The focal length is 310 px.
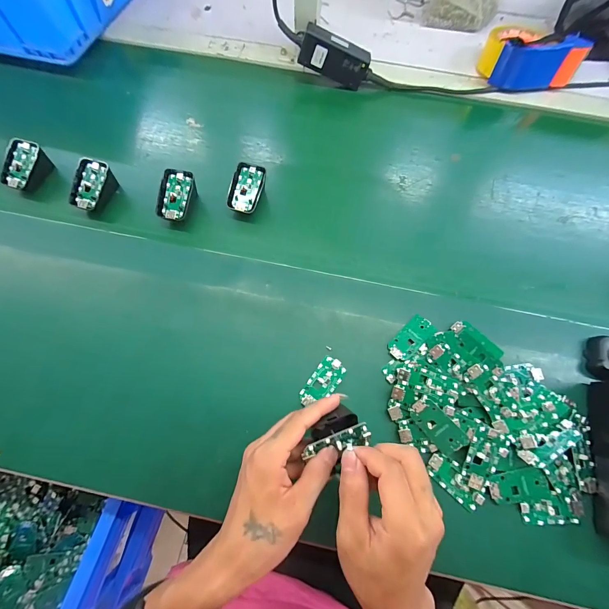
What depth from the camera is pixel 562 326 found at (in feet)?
1.303

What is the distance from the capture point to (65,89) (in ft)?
2.071

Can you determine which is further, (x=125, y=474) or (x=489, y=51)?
(x=489, y=51)

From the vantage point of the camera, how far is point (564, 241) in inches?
17.39

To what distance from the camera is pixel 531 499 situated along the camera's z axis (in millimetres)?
326

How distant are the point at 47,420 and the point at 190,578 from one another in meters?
0.237

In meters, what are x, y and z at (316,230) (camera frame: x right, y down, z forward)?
(0.029, -0.177, 0.735)

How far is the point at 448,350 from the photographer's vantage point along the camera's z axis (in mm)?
352

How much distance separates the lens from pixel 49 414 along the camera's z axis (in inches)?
13.23

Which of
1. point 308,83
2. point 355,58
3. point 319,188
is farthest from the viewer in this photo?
point 319,188

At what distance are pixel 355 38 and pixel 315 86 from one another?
0.135m

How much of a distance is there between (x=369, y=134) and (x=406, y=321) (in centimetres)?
46.7

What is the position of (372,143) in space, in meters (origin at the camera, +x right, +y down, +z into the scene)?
(0.146, -0.348, 0.663)

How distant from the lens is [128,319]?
38.1 centimetres

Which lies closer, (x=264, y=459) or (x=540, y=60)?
(x=264, y=459)

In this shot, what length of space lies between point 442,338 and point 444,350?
20 millimetres

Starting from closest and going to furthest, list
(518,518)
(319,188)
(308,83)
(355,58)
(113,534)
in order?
(518,518), (113,534), (355,58), (308,83), (319,188)

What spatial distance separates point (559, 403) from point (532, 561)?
161 mm

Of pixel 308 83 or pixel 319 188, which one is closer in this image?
pixel 308 83

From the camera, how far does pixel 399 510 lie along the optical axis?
0.694 feet

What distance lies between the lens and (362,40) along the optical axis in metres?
0.603

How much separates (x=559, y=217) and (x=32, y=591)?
3.211 feet

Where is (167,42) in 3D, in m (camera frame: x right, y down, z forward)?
(-0.266, -0.510, 0.596)
